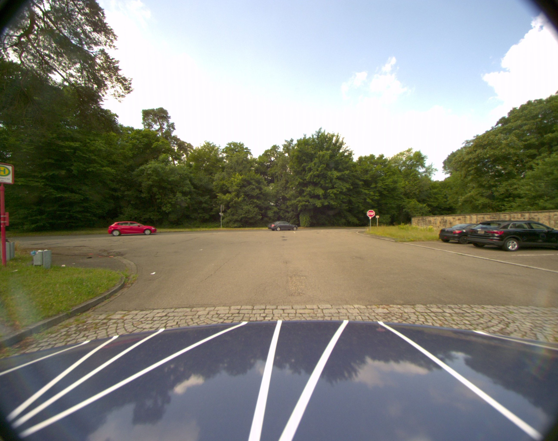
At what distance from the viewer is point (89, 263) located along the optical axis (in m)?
8.55

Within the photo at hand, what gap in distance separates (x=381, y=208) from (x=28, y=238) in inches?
2171

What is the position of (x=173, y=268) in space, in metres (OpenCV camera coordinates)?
(-3.95, 1.69, 7.27)

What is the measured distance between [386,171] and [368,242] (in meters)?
33.3

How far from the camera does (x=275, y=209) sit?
40.2 metres

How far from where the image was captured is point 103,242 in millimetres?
15729

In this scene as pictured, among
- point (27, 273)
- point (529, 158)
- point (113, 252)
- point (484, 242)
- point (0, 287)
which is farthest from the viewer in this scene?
point (529, 158)

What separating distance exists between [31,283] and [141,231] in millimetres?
16830

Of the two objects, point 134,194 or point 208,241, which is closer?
point 208,241

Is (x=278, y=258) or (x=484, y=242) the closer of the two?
(x=278, y=258)

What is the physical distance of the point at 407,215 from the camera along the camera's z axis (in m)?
62.9

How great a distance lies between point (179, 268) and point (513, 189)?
4144cm

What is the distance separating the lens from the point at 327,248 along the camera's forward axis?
11.1 meters

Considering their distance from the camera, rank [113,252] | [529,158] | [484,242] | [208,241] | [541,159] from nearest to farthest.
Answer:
[484,242]
[113,252]
[208,241]
[541,159]
[529,158]

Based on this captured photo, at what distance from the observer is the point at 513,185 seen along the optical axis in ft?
90.4

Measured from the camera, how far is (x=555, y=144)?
2619 centimetres

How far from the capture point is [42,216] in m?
21.2

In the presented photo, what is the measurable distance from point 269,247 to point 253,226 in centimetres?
2839

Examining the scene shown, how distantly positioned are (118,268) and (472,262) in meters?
14.4

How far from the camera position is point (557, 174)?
849 inches

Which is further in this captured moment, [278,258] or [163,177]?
[163,177]

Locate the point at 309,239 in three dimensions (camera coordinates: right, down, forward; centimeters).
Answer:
(232, 137, 1548)

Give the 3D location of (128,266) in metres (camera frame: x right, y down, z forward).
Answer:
(-6.05, 1.77, 7.83)
